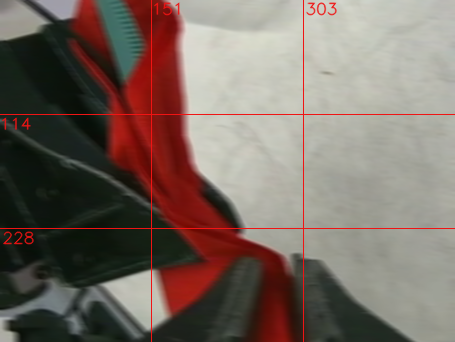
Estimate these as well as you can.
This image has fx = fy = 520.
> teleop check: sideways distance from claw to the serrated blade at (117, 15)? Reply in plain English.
The off-center distance of the serrated blade at (117, 15) from the gripper centerline is 4.1 cm left.
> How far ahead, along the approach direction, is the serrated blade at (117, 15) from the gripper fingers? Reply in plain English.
In the pointing direction, the distance still to close between the jaws and the serrated blade at (117, 15) is 4.8 cm.
